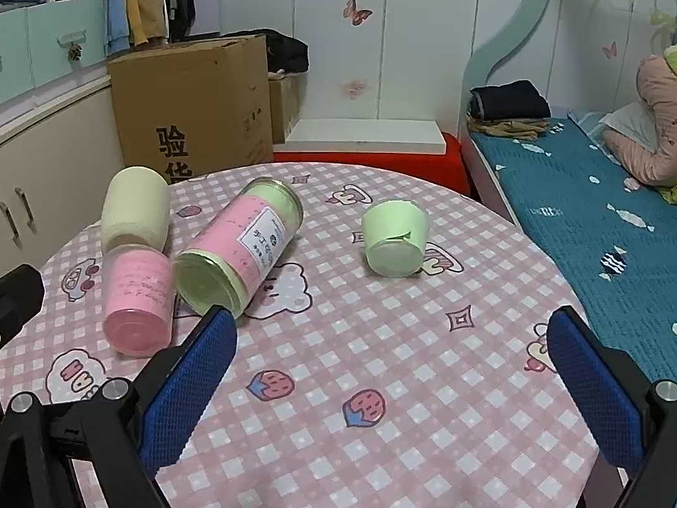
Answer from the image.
Q1. Suppose a toy car drives from the cardboard box seen at (191,108) straight to the photo's left side. Does it have to cross the middle of the photo?
A1. no

Q2. Which half of the photo, right or left, would you crop off to keep the pink-labelled jar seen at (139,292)?
A2. right

Q3. Which way should the cardboard box seen at (191,108) slide to reach the farther side edge of the photo, left or right?
A3. right

Q4. Suppose the planner mirrors the frame horizontally. Which side, left or right, holds the pink-labelled jar?
A4. right

